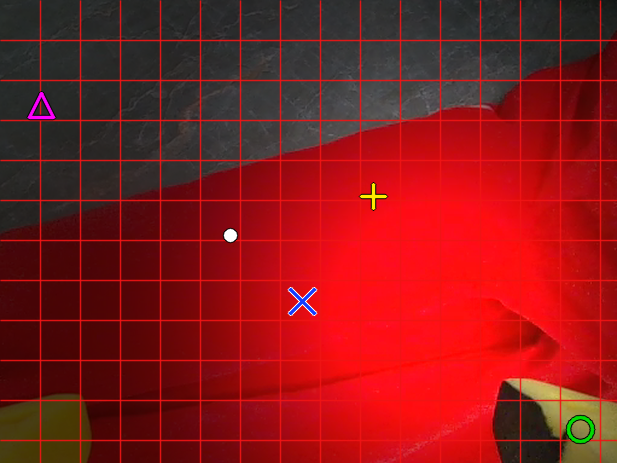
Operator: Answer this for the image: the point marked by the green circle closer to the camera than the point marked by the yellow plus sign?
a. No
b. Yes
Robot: b.
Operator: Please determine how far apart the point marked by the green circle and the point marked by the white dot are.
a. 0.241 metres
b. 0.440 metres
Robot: a.
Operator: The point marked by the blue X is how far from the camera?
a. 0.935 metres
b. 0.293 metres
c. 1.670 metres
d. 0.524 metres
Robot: b.
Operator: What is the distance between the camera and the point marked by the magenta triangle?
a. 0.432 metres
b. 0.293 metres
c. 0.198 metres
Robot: b.
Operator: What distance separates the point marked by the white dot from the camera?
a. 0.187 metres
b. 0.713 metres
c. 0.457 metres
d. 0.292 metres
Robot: d.
